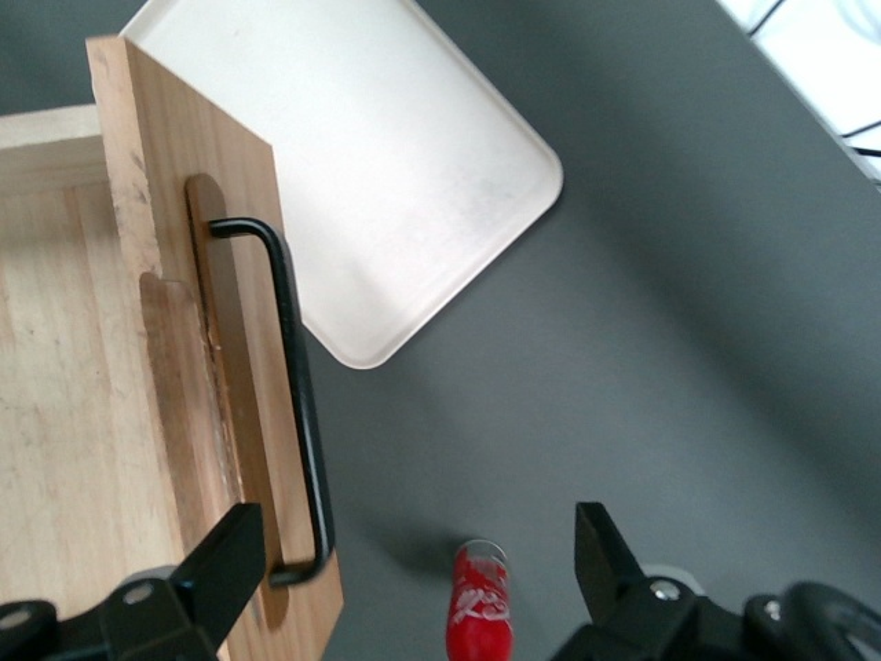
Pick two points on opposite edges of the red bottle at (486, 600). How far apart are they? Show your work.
Physical size ≈ 4.8 cm
Endpoints: (450, 600), (508, 600)
Size in the image = 508 − 450 = 58 px
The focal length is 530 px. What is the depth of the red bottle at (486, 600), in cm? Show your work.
Distance = focal length × physical size ÷ size in the image = 530 × 4.8 ÷ 58 = 43.9 cm
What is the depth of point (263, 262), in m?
0.267
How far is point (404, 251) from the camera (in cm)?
49.3
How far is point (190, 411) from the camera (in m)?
0.189
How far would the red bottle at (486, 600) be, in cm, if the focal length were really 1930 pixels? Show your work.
Distance = focal length × physical size ÷ size in the image = 1930 × 4.8 ÷ 58 = 159.7 cm
